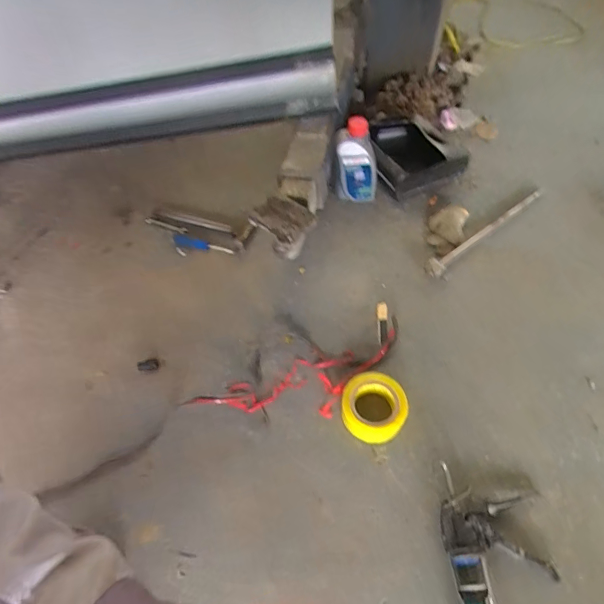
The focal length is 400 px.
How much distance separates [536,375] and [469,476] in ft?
0.827

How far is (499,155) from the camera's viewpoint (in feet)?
3.842

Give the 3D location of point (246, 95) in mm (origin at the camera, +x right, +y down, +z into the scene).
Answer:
(-91, -338, 657)

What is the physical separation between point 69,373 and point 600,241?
1.234 m

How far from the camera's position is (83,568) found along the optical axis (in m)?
0.231

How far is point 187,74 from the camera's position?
67.3cm

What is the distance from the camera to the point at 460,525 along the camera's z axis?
2.025 feet

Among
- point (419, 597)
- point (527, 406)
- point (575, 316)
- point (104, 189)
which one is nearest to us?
point (419, 597)

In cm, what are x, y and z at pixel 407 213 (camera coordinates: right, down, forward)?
(27.1, -22.5, 102.8)

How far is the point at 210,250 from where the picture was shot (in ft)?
3.239

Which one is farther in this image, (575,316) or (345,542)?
(575,316)

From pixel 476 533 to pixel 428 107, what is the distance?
3.844 ft

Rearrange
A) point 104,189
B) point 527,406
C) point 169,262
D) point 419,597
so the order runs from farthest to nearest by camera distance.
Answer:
point 104,189
point 169,262
point 527,406
point 419,597

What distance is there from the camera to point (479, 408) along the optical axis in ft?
2.472

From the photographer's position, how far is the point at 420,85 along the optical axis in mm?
1341

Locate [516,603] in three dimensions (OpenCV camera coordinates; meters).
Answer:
(0.305, 0.429, 0.572)

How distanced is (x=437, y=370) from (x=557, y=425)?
223 millimetres

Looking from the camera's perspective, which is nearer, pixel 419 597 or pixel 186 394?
pixel 419 597

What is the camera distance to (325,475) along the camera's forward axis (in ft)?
2.242

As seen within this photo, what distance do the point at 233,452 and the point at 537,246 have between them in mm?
834

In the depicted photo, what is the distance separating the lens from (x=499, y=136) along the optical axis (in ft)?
4.040

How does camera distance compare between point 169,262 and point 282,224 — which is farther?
point 169,262

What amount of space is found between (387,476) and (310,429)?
15.4 cm
